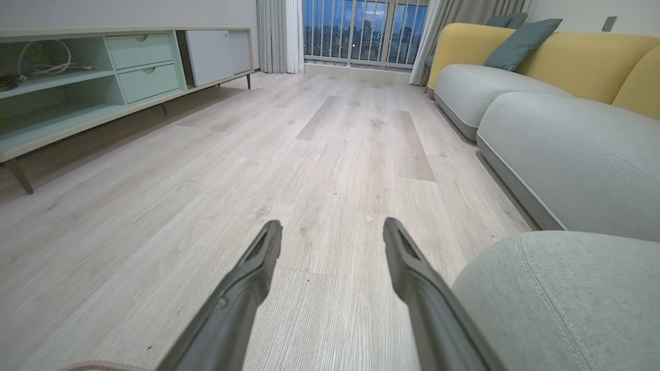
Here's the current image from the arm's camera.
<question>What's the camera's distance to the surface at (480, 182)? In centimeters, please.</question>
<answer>It's 118.6 centimeters away.</answer>
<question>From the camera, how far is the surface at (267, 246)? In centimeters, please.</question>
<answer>That's 10.5 centimeters.</answer>
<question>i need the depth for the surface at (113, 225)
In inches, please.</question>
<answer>31.4 inches or so.</answer>
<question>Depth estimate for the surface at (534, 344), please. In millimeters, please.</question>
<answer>That's 236 millimeters.</answer>
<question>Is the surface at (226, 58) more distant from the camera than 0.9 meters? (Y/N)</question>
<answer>Y</answer>
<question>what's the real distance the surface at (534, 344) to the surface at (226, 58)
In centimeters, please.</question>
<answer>Roughly 231.7 centimeters.</answer>
